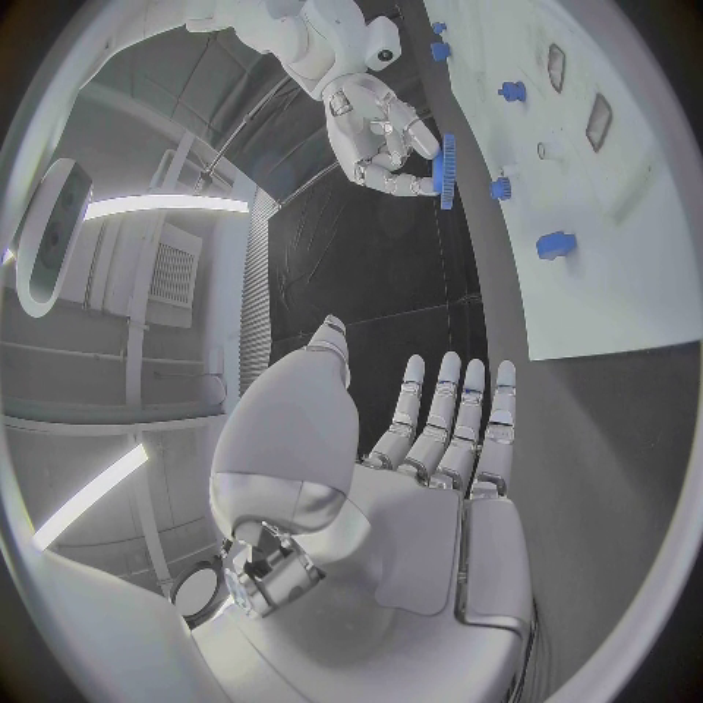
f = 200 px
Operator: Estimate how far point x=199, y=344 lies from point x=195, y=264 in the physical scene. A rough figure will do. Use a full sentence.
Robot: As the crow flies, point x=195, y=264 to point x=199, y=344 is 0.8 m.
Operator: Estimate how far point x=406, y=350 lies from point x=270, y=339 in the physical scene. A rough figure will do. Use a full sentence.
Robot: As the crow flies, point x=270, y=339 to point x=406, y=350 is 1.1 m.
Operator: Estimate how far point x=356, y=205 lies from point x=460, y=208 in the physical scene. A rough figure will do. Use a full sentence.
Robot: As the crow flies, point x=460, y=208 to point x=356, y=205 is 0.5 m.
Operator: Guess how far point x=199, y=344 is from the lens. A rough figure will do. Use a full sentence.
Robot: By my estimate, point x=199, y=344 is 2.0 m from the camera.
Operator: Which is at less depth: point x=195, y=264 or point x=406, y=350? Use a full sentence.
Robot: Of point x=406, y=350 and point x=195, y=264, the one nearer the lens is point x=406, y=350.
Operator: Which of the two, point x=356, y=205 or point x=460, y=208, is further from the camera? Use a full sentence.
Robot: As for point x=356, y=205 and point x=460, y=208, the farther away is point x=356, y=205.
